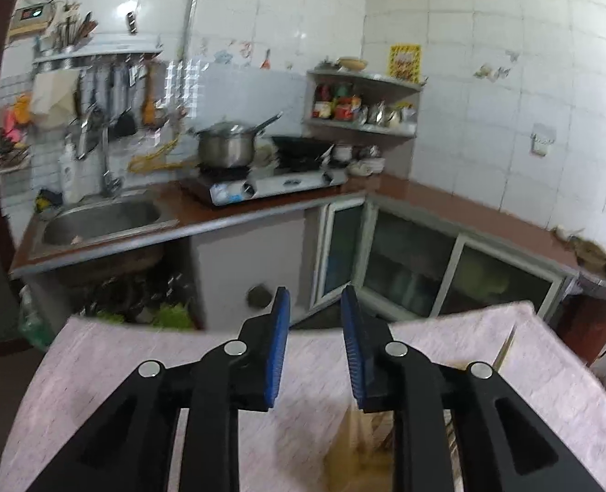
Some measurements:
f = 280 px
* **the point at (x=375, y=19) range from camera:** 1.56 m.
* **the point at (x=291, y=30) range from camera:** 1.32 m.
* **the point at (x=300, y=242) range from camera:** 1.31 m.
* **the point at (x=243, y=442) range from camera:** 0.28 m.
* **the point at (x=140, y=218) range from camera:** 0.87 m.
